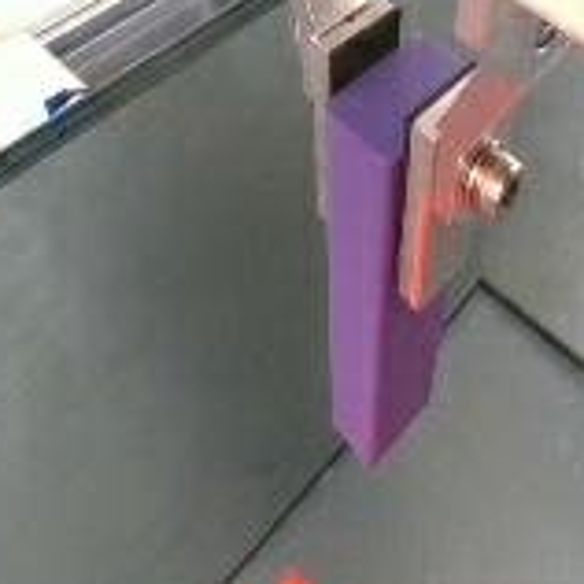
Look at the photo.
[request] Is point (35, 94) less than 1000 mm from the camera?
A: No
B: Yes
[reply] B
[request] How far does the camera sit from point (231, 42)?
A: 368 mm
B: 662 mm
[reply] A
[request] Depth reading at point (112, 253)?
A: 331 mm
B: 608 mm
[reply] A
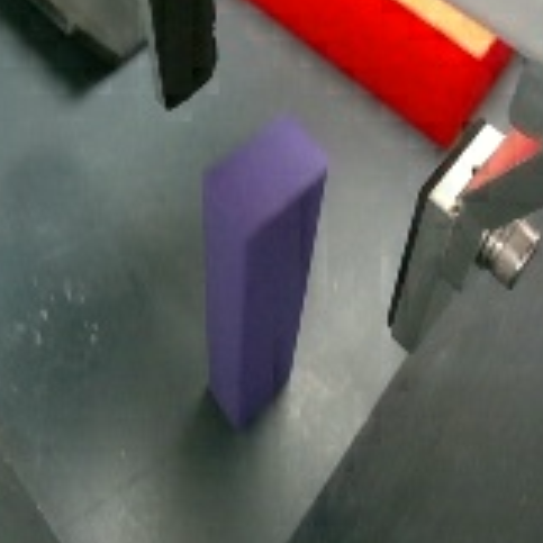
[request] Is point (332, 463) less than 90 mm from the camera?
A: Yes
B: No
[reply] B
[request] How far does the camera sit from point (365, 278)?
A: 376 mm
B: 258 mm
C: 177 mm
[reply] B
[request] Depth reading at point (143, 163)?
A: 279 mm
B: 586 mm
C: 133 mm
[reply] A
